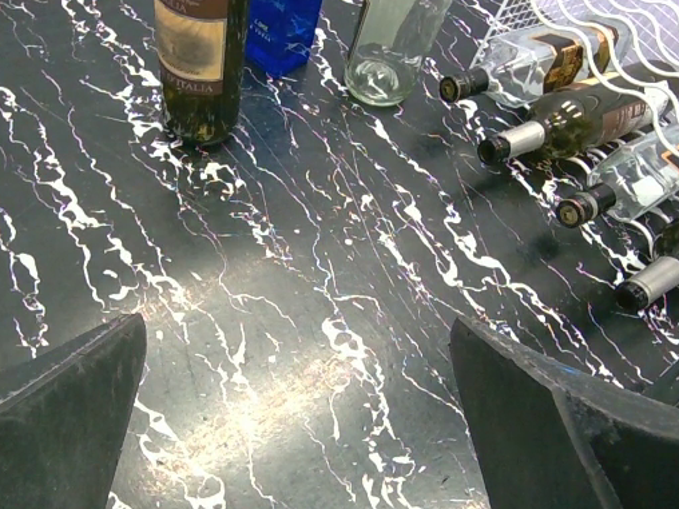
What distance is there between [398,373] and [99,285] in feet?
0.835

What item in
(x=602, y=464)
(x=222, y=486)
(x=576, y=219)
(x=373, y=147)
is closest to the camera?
(x=602, y=464)

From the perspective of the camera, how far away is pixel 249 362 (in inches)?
16.05

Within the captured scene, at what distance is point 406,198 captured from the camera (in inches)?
21.08

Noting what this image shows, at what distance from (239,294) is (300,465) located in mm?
145

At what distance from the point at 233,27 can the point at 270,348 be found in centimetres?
25.3

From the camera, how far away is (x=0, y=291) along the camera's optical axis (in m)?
0.387

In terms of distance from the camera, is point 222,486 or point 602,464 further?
point 222,486

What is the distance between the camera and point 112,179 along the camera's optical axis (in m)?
0.464

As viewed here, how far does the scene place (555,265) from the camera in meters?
0.536

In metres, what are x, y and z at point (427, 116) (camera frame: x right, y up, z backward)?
(0.099, 0.156, -0.605)

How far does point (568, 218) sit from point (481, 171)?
11.1 centimetres

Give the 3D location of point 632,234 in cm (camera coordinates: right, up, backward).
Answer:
(31.7, 2.1, -58.5)

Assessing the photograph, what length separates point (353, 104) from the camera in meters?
0.588

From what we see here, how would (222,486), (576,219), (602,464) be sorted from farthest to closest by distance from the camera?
(576,219) → (222,486) → (602,464)

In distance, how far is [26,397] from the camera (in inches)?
3.24

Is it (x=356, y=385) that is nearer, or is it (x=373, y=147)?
(x=356, y=385)

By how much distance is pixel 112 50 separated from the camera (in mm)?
546

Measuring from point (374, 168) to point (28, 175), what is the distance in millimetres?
327

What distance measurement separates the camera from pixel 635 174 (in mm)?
527

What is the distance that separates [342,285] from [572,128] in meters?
0.302

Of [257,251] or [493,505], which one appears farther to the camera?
[257,251]

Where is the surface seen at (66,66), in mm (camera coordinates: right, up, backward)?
(-280, 194, -519)
